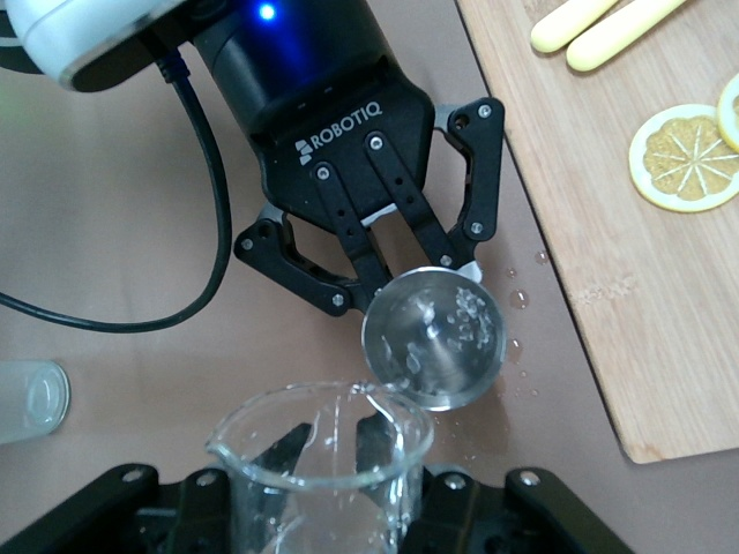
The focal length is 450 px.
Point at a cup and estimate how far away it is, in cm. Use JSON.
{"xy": [321, 458], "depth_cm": 13.4}
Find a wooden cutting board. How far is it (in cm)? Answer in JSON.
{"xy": [650, 274], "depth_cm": 24.1}
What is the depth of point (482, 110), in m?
0.19
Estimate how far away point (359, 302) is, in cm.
20.0
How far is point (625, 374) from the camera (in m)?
0.24
